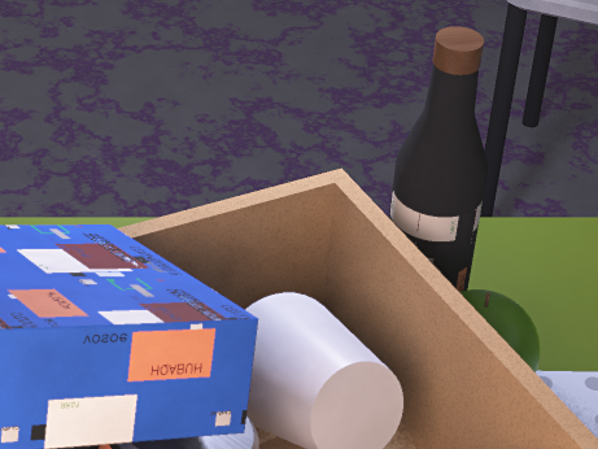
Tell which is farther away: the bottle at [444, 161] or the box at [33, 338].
The bottle.
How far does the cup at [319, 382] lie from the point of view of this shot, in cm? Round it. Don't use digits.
Ninety-two centimetres.
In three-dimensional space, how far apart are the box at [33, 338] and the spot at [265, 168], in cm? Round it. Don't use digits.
One hundred eighty-nine centimetres.
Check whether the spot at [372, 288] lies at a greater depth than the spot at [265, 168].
No.
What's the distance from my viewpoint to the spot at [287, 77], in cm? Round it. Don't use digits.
Two hundred eighty-seven centimetres.
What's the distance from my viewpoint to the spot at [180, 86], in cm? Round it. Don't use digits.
Two hundred eighty-three centimetres.
